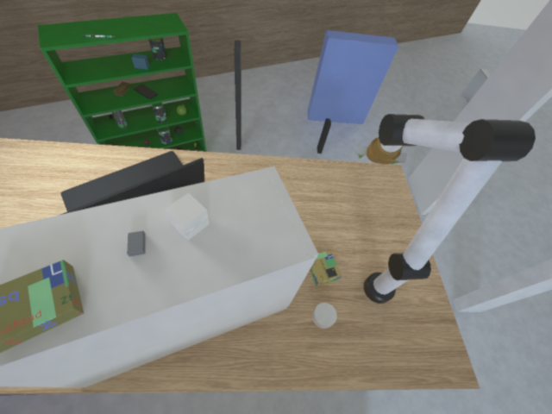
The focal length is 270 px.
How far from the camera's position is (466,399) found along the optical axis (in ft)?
4.607

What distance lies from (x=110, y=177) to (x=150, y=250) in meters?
0.582

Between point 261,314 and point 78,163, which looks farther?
point 78,163

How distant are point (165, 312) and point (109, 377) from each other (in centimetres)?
36.3

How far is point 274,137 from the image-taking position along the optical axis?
2.341m

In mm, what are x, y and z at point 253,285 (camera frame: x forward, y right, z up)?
(420, -35, -121)

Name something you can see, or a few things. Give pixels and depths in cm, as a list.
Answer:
- cap (324, 316): 67.1 cm
- block (136, 243): 39.5 cm
- box (324, 269): 74.0 cm
- cube (187, 216): 39.4 cm

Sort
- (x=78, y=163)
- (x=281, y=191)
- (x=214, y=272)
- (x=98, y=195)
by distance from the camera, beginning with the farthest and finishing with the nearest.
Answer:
(x=78, y=163) > (x=98, y=195) > (x=281, y=191) > (x=214, y=272)

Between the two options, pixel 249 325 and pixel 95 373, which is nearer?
pixel 95 373

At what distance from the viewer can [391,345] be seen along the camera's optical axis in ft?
2.221

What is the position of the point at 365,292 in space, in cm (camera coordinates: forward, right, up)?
(73.8, 24.3, -23.3)

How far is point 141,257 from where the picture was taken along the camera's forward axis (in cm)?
39.6

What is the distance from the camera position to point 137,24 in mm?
1382

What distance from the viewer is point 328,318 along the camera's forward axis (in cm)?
66.9

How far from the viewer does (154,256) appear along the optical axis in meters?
0.399

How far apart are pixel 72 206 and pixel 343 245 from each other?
0.800m

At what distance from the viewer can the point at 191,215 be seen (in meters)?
0.395

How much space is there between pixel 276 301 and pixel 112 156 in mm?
745
